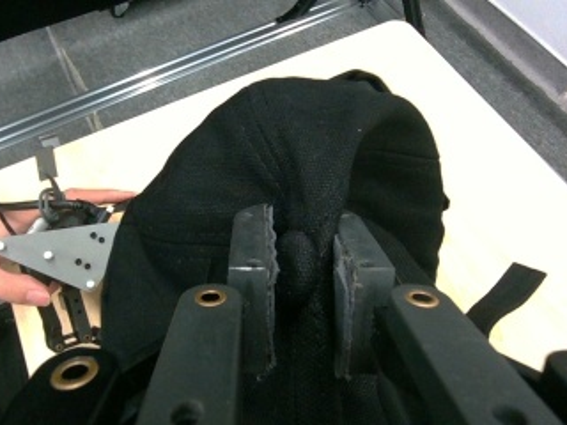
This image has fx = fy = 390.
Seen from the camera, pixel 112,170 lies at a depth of 17.1 inches.
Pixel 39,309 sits 12.1 inches from the camera.
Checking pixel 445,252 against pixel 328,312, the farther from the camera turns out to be pixel 445,252.
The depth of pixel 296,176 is 4.5 inches.
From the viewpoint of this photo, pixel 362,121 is 5.1 inches away.
